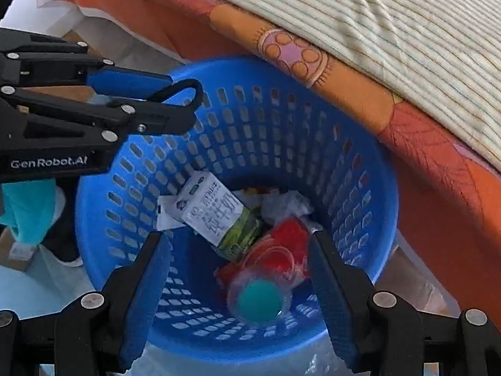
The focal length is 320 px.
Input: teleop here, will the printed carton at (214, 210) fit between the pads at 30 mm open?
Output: no
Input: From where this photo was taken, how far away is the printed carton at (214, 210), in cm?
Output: approx. 36.0 cm
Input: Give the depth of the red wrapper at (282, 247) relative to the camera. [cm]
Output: approx. 37.5 cm
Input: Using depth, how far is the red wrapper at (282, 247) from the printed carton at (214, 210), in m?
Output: approx. 0.094 m
